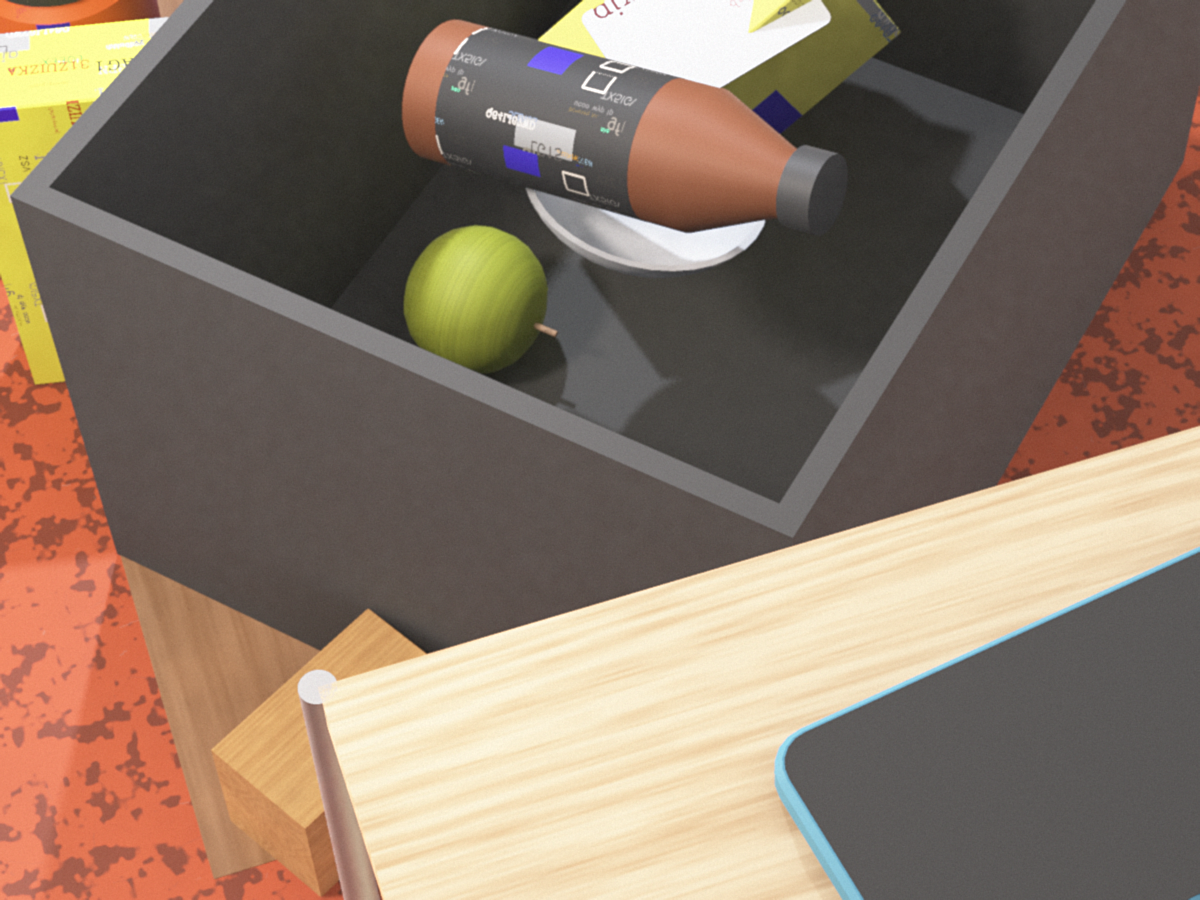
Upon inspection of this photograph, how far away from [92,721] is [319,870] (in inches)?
4.86

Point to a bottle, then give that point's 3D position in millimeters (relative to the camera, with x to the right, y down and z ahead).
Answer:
(610, 135), at (4, -114, 1001)

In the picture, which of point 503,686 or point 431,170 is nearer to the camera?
point 503,686

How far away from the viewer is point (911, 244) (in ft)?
3.963

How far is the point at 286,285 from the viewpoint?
114.7 centimetres

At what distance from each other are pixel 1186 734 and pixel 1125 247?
2.071ft

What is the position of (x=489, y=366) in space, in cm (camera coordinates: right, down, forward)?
(-4.6, -3.5, 114.5)

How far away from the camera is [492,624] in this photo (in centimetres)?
100.3

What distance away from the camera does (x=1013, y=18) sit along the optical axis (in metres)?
1.210

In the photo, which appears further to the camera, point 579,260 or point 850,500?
point 579,260

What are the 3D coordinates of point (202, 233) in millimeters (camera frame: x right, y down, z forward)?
(-153, -83, 1063)

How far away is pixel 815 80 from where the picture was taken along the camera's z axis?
115.2cm

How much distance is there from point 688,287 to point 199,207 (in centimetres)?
24.0

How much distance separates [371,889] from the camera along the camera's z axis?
677 mm

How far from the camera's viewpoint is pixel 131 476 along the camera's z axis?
1065 millimetres

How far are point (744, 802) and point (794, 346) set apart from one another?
60.5 cm

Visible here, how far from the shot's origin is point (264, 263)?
1.121 metres

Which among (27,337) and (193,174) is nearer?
(193,174)
